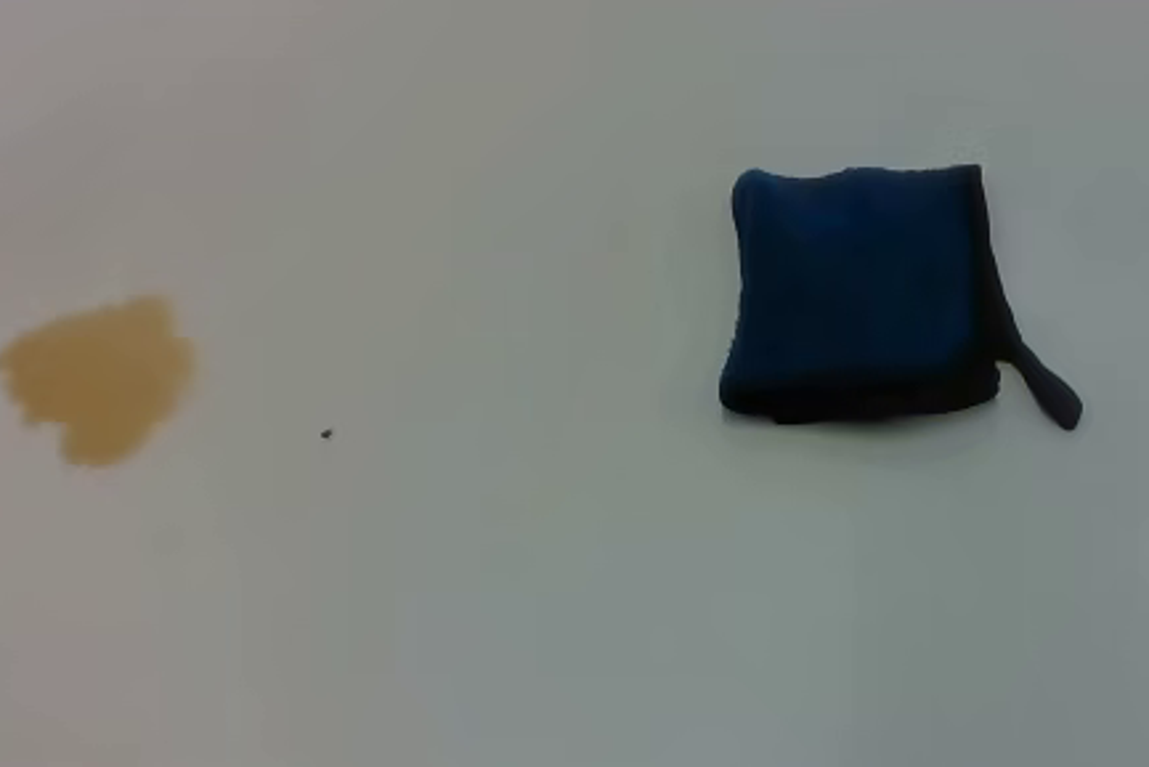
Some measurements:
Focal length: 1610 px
How about the stain, does it exceed 3 centimetres across? yep
